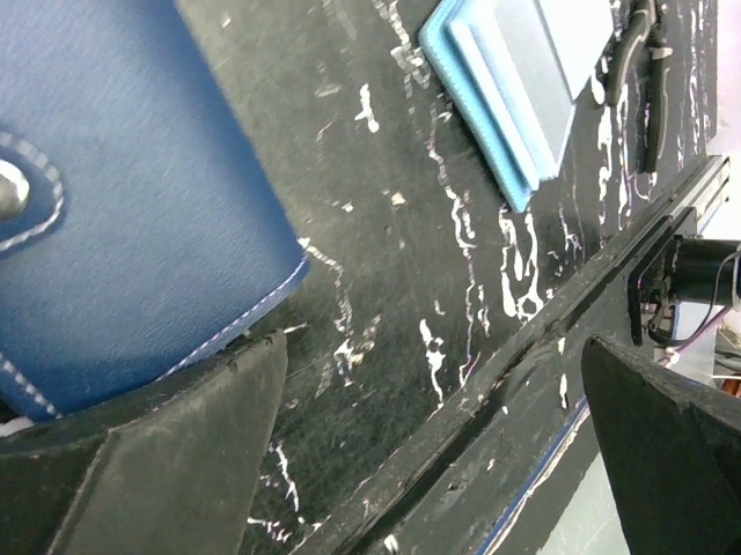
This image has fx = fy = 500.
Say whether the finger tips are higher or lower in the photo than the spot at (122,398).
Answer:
Higher.
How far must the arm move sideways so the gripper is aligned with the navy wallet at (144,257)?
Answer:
Left 6.0 centimetres.
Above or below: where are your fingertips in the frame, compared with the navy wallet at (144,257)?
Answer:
Below.
